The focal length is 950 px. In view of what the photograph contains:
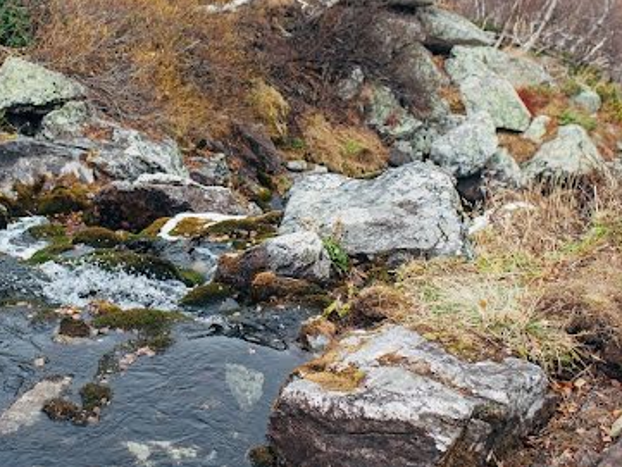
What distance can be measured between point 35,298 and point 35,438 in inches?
76.5

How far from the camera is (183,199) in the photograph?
1038 centimetres

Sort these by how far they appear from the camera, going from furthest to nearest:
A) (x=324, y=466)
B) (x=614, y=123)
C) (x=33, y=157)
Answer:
(x=614, y=123), (x=33, y=157), (x=324, y=466)

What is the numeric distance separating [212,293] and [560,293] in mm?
2607

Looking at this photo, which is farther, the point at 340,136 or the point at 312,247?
the point at 340,136

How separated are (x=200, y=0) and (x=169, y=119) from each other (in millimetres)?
6026

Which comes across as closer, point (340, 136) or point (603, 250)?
point (603, 250)

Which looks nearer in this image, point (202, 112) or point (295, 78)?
point (202, 112)

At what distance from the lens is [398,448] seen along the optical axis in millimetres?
5091

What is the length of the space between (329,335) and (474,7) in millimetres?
28639

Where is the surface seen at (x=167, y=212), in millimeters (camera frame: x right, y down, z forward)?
(-1534, -216, 10134)

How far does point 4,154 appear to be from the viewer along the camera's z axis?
34.1 ft

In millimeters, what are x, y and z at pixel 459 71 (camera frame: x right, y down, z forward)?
(3435, -3872, 23197)

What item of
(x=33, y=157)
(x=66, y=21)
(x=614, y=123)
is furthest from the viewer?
(x=614, y=123)

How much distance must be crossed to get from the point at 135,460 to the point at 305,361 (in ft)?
5.69

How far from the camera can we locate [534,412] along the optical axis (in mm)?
5732

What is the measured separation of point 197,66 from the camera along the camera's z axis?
53.4 ft

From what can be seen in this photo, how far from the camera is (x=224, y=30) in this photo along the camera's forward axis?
705 inches

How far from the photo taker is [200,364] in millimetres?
6502

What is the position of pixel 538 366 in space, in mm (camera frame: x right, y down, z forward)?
(1289, 753, 6020)

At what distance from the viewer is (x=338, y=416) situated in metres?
5.20

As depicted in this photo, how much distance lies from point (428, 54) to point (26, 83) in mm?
12814

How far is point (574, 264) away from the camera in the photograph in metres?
7.34
